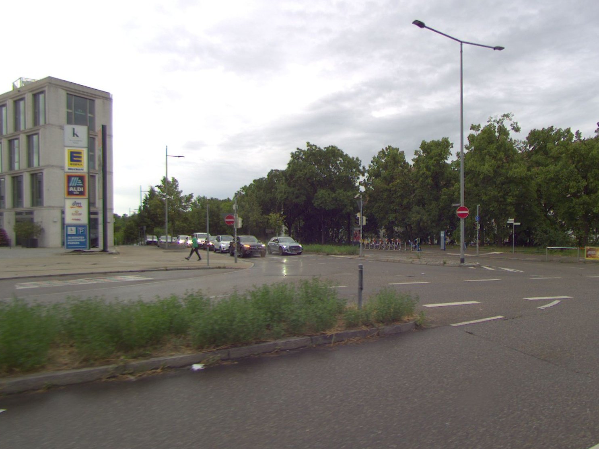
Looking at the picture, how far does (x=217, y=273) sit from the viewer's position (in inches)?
585

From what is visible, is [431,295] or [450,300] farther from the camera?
[431,295]

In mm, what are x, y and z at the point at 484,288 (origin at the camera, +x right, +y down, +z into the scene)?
(5012, 1675, 10396)

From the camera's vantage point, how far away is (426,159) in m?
45.0

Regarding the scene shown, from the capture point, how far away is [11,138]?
151 feet

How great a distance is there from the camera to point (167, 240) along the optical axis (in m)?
43.0

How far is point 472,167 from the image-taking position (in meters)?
38.8

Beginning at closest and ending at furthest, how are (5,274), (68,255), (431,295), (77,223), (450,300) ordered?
(450,300) < (431,295) < (5,274) < (68,255) < (77,223)

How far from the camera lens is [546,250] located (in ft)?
105

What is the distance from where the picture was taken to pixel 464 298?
8.87 meters

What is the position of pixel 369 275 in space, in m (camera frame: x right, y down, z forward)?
(2.42, 1.71, 13.47)

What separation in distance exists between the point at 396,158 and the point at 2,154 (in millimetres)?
46644

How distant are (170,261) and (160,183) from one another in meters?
26.6

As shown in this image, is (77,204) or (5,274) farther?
(77,204)

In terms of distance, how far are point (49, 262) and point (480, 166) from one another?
114ft

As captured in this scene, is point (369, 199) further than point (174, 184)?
Yes

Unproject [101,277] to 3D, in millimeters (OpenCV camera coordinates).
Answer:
(-6740, 1767, 13992)

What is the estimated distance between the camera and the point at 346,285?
434 inches

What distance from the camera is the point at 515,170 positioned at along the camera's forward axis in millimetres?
35594

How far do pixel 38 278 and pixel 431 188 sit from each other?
43.8 m

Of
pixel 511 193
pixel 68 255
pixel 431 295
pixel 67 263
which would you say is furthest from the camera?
pixel 511 193

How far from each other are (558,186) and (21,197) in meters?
53.2

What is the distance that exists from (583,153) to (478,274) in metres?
25.7
